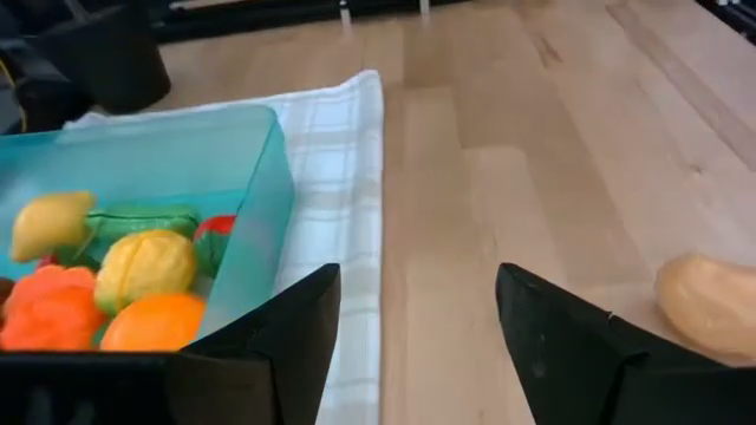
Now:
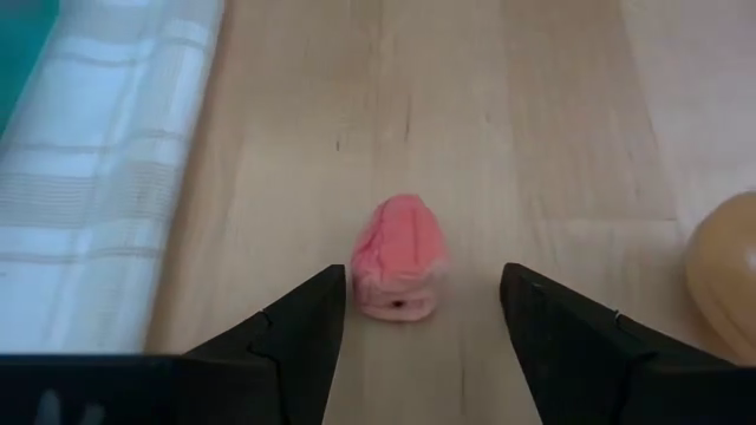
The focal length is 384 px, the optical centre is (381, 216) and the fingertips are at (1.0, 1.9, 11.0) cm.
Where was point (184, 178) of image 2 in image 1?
[381, 276]
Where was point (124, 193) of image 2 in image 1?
[356, 283]
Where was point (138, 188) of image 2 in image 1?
[363, 281]
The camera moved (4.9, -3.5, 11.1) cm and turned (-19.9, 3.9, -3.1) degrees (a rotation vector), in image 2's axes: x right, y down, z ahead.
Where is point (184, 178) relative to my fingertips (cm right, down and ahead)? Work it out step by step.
Match in image 1: (381, 276)
Lens distortion: small
Without the rotation = (381, 276) rotated by (19.9, -3.9, 3.1) degrees = (355, 140)
Shift in x = 355 - 184 = 171 px
Pixels from centre = 355 - 381 = -26 px
Depth = (focal length * move right - pixels from centre * move ahead) / shift = (384 * 4.9 - (-26) * 11.1) / 171 = (1881.6 - (-288.6)) / 171 = 2170.2 / 171 = 12.7 cm
Right of the camera = (x - centre x) * depth / focal length = (184 - 381) * 12.7 / 384 = -6.5 cm
Down from the camera = (y - centre y) * depth / focal length = (178 - 216) * 12.7 / 384 = -1.3 cm
Offset = (right, down, depth) - fingertips = (-6.5, -1.3, 12.7) - (1.0, 1.9, 11.0) = (-7.5, -3.2, 1.7) cm
Between the fingers? no
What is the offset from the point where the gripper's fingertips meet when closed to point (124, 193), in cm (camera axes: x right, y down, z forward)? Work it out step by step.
Match in image 1: (356, 283)
Lens distortion: small
Without the rotation = (356, 283) rotated by (19.9, -3.9, 3.1) degrees = (329, 146)
Shift in x = 329 - 124 = 205 px
Pixels from centre = 329 - 381 = -52 px
Depth = (focal length * move right - pixels from centre * move ahead) / shift = (384 * 4.9 - (-52) * 11.1) / 205 = (1881.6 - (-577.2)) / 205 = 2458.8 / 205 = 12.0 cm
Right of the camera = (x - centre x) * depth / focal length = (124 - 381) * 12.0 / 384 = -8.0 cm
Down from the camera = (y - centre y) * depth / focal length = (193 - 216) * 12.0 / 384 = -0.7 cm
Offset = (right, down, depth) - fingertips = (-8.0, -0.7, 12.0) - (1.0, 1.9, 11.0) = (-9.0, -2.6, 1.0) cm
Between the fingers? no
